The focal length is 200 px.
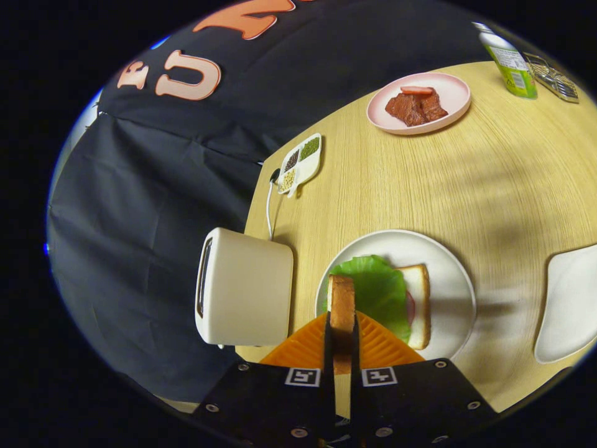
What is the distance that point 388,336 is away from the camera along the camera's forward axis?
3.66 inches

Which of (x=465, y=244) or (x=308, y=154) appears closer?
(x=465, y=244)

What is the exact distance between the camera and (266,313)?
0.987ft

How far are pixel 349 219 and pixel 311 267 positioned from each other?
11.1cm

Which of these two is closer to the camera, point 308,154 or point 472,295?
point 472,295

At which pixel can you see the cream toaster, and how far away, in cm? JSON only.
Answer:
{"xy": [243, 289], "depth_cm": 29.2}

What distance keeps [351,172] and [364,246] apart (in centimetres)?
17.2

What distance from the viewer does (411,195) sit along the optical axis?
0.23 metres

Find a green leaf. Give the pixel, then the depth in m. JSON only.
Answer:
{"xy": [377, 289], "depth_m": 0.196}

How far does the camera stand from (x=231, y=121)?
77.6 cm

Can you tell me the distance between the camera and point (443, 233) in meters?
0.18

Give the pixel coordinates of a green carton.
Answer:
(512,62)

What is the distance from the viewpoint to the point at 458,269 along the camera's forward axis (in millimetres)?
139

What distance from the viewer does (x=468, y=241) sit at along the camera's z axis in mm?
155

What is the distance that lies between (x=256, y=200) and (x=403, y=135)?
51.3 centimetres

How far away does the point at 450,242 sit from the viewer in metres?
0.17

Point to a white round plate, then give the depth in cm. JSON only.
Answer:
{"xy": [451, 274], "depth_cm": 14.9}

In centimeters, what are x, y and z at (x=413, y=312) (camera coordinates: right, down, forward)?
(11.0, 10.2, 16.1)

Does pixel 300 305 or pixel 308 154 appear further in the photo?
pixel 308 154

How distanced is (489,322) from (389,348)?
131mm

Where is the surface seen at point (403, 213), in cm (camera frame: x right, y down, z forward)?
(13.2, -1.7, 23.5)

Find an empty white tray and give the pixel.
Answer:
(579,298)
